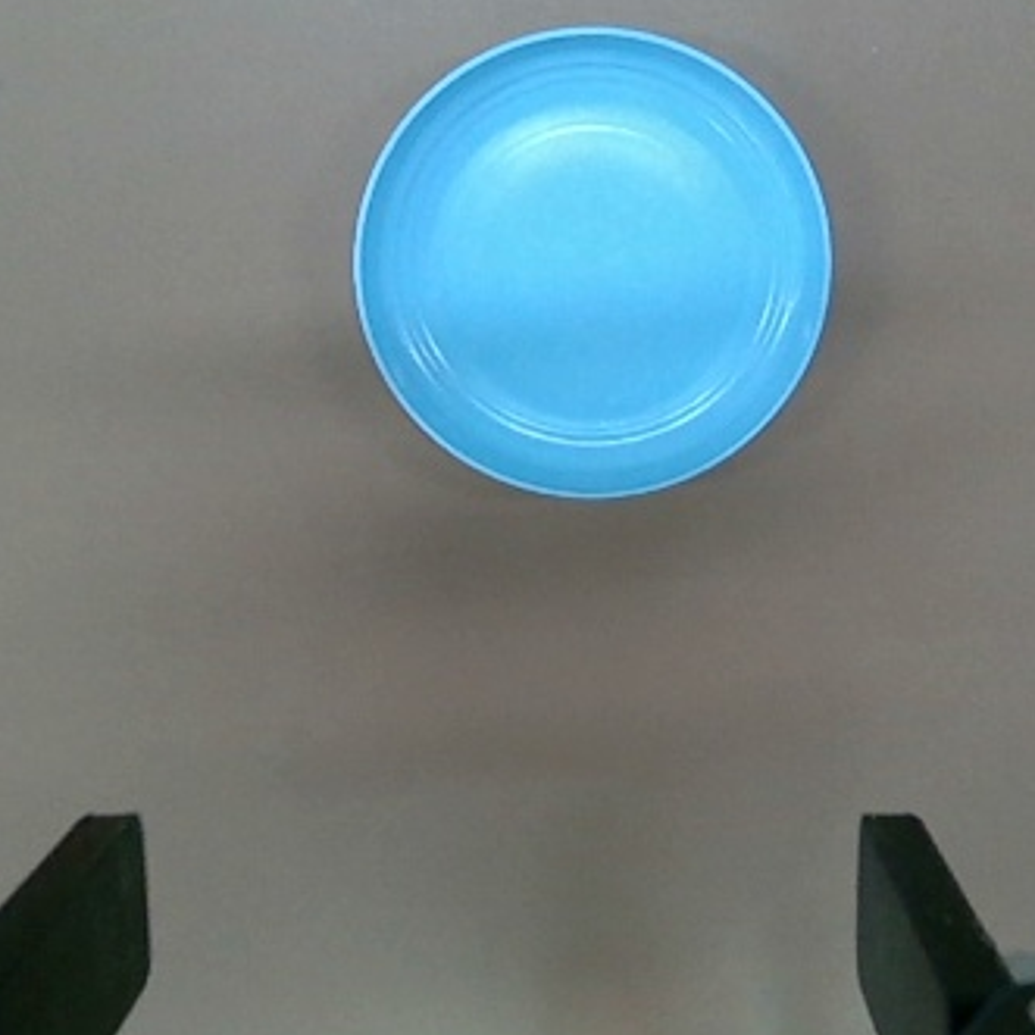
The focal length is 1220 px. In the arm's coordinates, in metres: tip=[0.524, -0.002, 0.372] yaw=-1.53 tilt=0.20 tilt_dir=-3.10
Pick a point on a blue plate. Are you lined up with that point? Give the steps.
Blue plate: pixel (589, 264)
Where the gripper would land: (555, 282)
Error right in the image ≈ 0.014 m
Error up in the image ≈ 0.007 m
Image right, in the arm's axes = (cos(yaw), sin(yaw)) = (cos(-1.53), sin(-1.53)) = (0.041, -0.999)
Image up, in the arm's axes = (-sin(yaw), cos(yaw)) = (0.999, 0.041)
Move = error right × image right + error up × image up = 0.014 × (0.041, -0.999) + 0.007 × (0.999, 0.041) = (0.008, -0.014) m
Goal = tip + move = (0.524, -0.002) + (0.008, -0.014) = (0.532, -0.016) m
Length of the move = √(0.008² + (-0.014)²) = 0.016 m
Lined up (within 0.02 m)? 0.016 < 0.02, so yes
